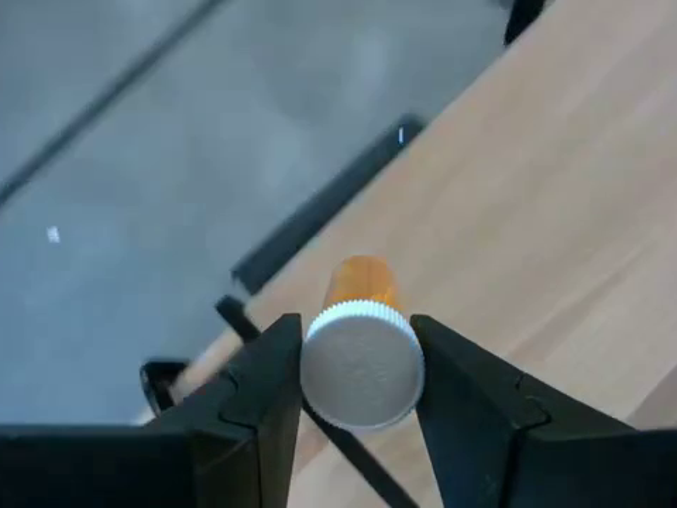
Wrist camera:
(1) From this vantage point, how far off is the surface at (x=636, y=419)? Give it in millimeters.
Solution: 370 millimeters
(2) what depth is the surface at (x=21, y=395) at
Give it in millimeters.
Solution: 1332 millimeters
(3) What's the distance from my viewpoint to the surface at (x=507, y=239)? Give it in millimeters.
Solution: 278 millimeters
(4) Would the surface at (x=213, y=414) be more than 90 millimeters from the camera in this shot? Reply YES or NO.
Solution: NO
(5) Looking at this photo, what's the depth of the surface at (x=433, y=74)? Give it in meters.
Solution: 1.403 meters
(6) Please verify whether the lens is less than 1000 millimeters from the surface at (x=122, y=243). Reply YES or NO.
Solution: NO
